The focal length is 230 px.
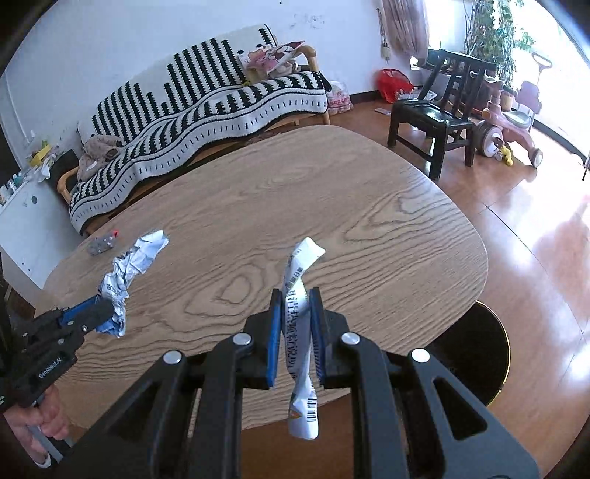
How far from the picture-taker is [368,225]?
0.897 ft

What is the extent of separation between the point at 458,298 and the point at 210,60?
175.4cm

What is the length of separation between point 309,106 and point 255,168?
32.40 inches

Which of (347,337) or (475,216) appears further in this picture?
(475,216)

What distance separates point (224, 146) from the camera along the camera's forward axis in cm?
102.6

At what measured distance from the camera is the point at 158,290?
284mm

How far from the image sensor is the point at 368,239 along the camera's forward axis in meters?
0.260

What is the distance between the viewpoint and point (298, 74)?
96.1 cm

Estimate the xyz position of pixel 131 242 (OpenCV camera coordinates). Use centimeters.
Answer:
(-34.5, 0.2, 38.5)

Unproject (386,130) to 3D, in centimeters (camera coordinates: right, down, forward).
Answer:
(63.5, -77.4, 136.1)

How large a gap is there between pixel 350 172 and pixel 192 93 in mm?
1438

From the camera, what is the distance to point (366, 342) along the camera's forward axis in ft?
0.240

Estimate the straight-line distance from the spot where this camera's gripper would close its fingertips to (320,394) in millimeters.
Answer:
105

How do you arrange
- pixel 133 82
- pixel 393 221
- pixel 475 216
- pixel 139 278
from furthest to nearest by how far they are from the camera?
pixel 133 82 > pixel 475 216 > pixel 139 278 > pixel 393 221

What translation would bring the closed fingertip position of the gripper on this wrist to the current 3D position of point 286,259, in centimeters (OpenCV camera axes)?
(-1.2, -1.6, 13.9)

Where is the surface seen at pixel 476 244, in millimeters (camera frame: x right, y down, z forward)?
(222, 3, 214)

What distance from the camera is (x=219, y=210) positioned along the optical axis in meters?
0.367

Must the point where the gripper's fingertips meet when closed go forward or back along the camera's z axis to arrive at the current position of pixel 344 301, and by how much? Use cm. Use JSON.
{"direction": "forward", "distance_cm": 8.9}

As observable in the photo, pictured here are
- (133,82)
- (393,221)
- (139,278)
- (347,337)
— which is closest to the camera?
(347,337)

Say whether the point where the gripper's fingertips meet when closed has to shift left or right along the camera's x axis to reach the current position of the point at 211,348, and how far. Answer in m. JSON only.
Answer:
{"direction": "left", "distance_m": 0.091}

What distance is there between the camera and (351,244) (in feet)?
0.856

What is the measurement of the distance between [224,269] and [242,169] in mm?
247

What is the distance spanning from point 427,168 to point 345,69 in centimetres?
134.0

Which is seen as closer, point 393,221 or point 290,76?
point 393,221

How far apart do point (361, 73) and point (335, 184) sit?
2077 millimetres

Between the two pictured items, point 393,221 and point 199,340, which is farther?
point 393,221

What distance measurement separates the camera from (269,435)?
0.160 m
